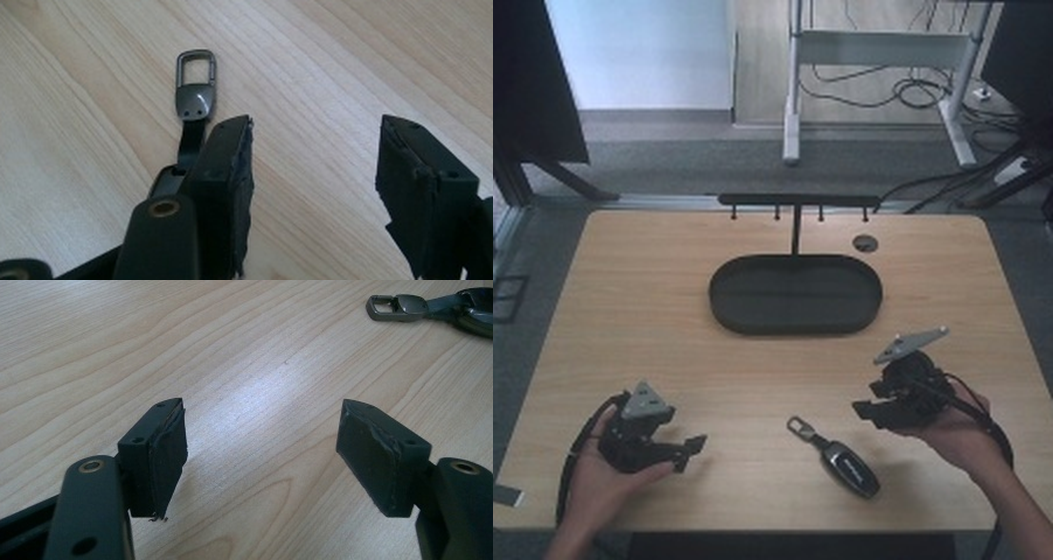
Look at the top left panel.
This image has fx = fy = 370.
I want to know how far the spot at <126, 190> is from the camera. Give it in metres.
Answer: 0.198
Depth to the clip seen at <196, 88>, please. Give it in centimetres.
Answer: 19.7
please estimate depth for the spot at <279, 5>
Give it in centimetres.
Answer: 21.3
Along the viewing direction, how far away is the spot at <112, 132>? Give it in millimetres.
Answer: 208
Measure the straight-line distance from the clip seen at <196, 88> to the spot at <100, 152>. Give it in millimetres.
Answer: 63
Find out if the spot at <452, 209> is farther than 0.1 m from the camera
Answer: no
